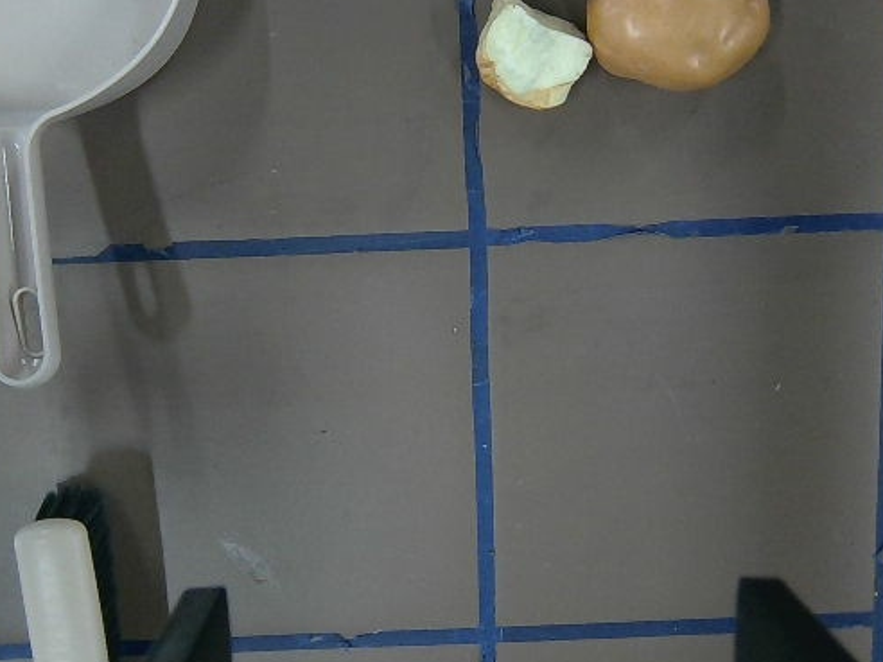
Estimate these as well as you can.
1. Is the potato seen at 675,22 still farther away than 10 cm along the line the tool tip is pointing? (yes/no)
yes
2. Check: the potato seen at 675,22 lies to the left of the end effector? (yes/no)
no
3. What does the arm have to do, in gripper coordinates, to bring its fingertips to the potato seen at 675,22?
12.0 cm to the right, then 17.0 cm up, then 28.6 cm forward
